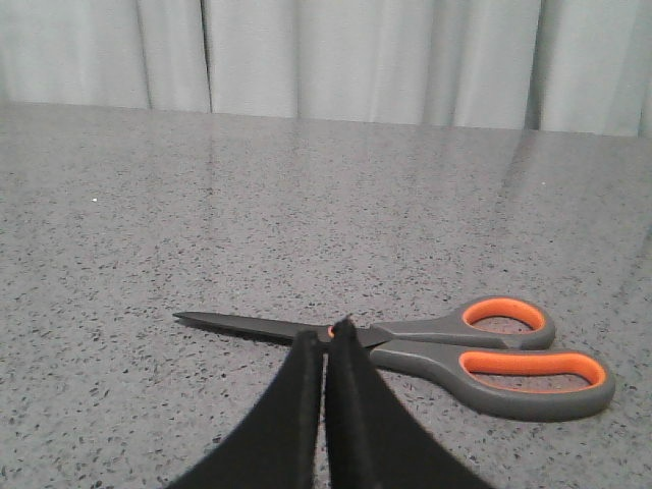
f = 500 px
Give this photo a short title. Scissors on a Grey Surface
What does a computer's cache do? It keeps frequently used data close at hand so it can be fetched faster.
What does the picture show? A pair of scissors with grey and orange handles lies on a speckled grey surface, with a dark gripper in the foreground and a pale, panelled backdrop behind.
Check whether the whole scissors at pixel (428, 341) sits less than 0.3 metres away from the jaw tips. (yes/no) Yes
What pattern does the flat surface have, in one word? Speckled
